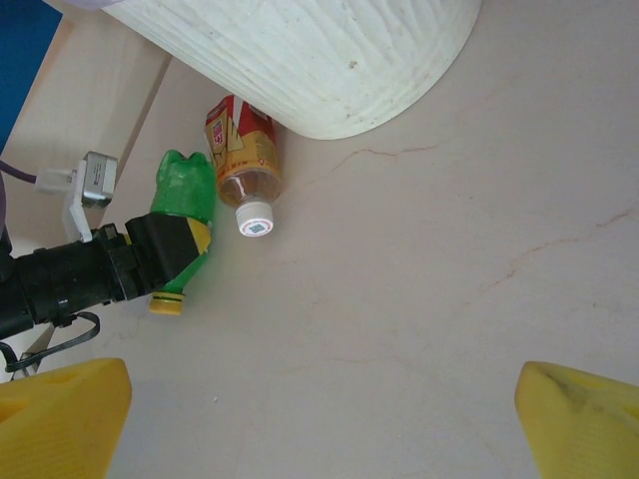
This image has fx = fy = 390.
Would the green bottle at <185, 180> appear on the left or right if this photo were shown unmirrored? left
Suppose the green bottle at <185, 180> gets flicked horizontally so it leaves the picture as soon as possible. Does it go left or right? left
